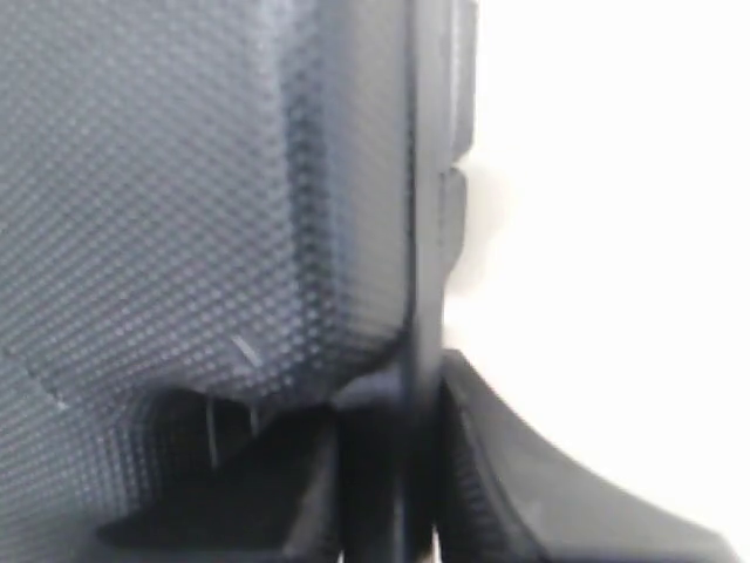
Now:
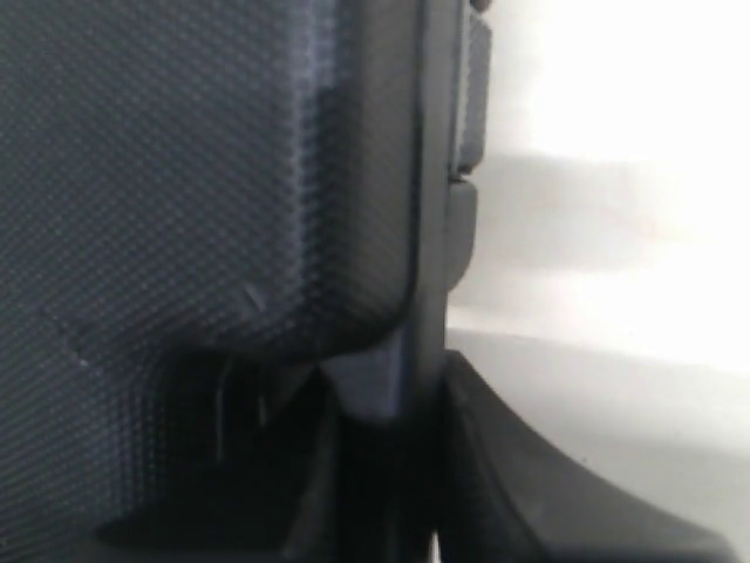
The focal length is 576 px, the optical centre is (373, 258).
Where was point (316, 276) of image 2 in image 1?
moved
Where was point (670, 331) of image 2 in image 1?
out of view
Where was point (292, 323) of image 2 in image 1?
moved
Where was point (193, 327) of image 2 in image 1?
moved
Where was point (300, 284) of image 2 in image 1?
moved
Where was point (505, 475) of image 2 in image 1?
on the gripper
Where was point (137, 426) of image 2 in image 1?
moved
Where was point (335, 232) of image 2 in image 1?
moved
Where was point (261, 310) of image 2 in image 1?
moved
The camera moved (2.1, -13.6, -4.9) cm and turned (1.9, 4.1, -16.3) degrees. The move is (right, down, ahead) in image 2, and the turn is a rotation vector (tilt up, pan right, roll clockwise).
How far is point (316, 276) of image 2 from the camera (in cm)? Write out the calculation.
Same point in image 1: it moved, so can't triangulate
Estimated depth ≈ 7.4 cm
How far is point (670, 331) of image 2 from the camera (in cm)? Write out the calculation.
Same point in image 1: out of view, so can't triangulate
Estimated depth ≈ 13.3 cm
